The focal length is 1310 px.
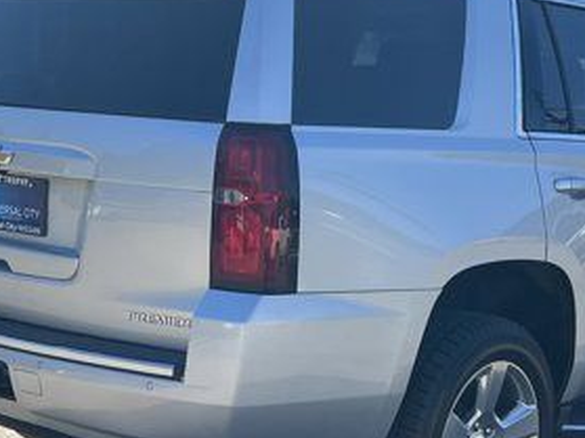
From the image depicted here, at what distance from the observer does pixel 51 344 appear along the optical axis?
393 cm

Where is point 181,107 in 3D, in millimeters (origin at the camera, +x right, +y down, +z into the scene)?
(-324, -325, 3866)

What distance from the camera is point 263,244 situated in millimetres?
3687

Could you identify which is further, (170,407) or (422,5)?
(422,5)

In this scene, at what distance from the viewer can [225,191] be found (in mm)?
3699

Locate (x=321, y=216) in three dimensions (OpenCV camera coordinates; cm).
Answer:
(8, -1, 376)

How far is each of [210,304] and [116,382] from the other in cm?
36

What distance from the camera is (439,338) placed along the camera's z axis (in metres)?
4.20

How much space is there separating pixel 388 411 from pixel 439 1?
1.43 m

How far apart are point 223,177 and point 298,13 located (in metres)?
0.60

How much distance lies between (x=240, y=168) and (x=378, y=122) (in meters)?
0.57

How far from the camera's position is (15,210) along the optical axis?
4.13m

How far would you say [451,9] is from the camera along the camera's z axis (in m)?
4.49

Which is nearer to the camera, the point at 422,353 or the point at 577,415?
the point at 422,353

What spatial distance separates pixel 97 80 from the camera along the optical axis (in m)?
4.08

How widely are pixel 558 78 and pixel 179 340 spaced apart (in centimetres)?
192

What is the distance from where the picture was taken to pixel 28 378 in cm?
393

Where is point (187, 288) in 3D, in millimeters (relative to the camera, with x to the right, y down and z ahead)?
(-298, 197, 3751)

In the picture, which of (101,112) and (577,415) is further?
(577,415)

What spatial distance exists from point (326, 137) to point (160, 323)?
0.72 metres

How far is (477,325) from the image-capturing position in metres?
4.27
